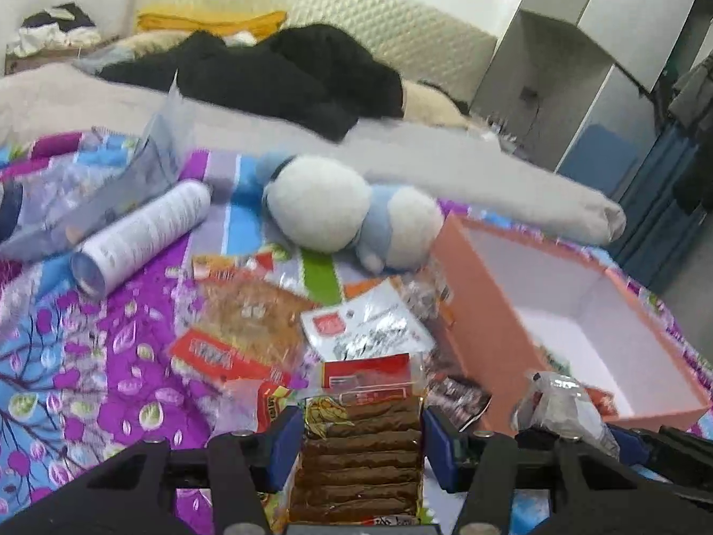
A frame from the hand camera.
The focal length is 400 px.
Lengthwise, the white-and-blue plush toy at (317,199) comes in at around 239 millimeters.
From the lens, the white-and-blue plush toy at (317,199) is about 465 millimeters away.
